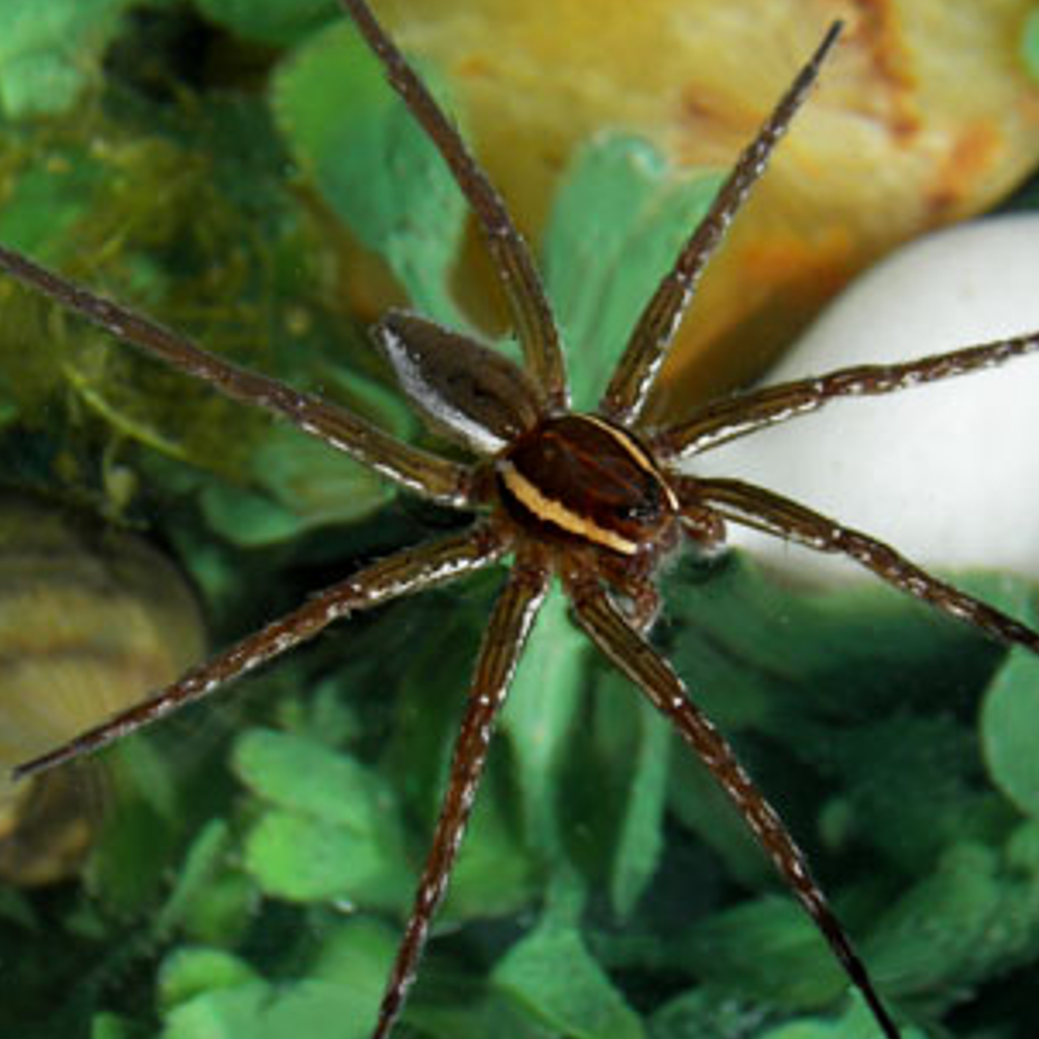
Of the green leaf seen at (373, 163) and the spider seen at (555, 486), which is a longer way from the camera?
The green leaf.
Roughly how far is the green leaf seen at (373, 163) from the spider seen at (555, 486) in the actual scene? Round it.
3 centimetres.
